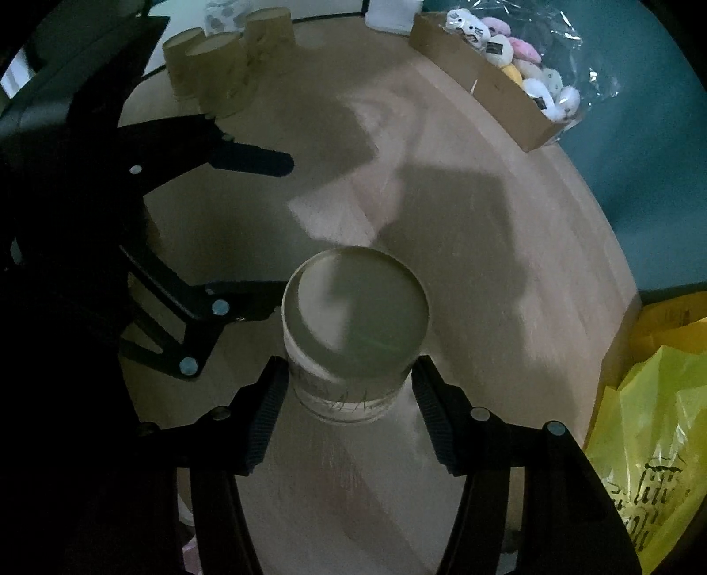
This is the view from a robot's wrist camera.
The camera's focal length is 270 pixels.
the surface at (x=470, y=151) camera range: 9.4 in
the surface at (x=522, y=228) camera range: 8.8 in
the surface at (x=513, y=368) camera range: 7.5 in
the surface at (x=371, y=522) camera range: 6.0 in
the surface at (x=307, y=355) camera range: 3.4 in
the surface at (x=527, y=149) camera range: 9.7 in
